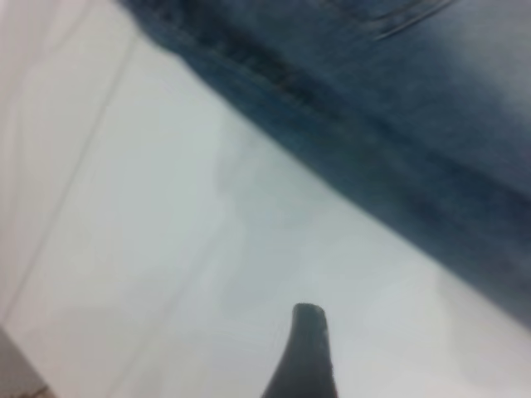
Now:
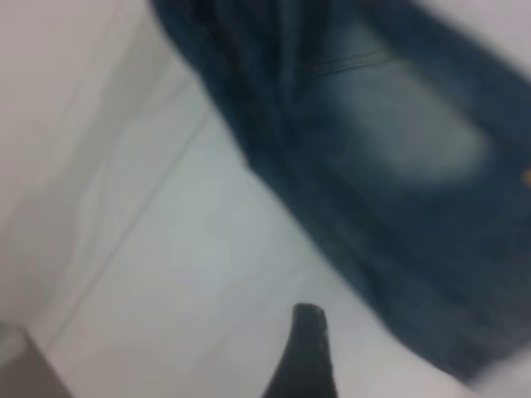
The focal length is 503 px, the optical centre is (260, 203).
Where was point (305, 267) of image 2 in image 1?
[303, 196]
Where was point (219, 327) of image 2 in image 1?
[201, 278]
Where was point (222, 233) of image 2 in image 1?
[196, 158]
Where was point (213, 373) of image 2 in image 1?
[198, 334]
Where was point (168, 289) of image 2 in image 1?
[138, 233]
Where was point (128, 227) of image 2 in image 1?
[84, 158]
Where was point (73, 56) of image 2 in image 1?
out of view
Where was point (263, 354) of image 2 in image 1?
[256, 310]
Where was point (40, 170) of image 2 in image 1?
out of view
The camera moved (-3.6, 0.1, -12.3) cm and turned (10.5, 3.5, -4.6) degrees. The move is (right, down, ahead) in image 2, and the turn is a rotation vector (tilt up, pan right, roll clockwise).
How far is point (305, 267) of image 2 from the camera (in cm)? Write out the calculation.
In image 1: (303, 196)
Lens distortion: small
Corrected for the turn = (303, 196) rotated by (-10.5, -3.5, 4.6) degrees = (269, 291)
Shift in x = 269 - 305 = -36 px
Pixels from centre = 269 - 260 = 9 px
Depth = (focal length * move right - pixels from centre * move ahead) / shift = (503 * (-3.6) - 9 * (-12.3)) / (-36) = (-1810.8 - (-110.7)) / (-36) = -1700.1 / (-36) = 47.2 cm
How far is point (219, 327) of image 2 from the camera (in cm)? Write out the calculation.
In image 1: (201, 278)
Lens distortion: small
Corrected for the turn = (201, 278) rotated by (-10.5, -3.5, 4.6) degrees = (156, 371)
Shift in x = 156 - 219 = -63 px
Pixels from centre = 156 - 260 = -104 px
Depth = (focal length * move right - pixels from centre * move ahead) / shift = (503 * (-3.6) - (-104) * (-12.3)) / (-63) = (-1810.8 - 1279.2) / (-63) = -3090 / (-63) = 49.0 cm
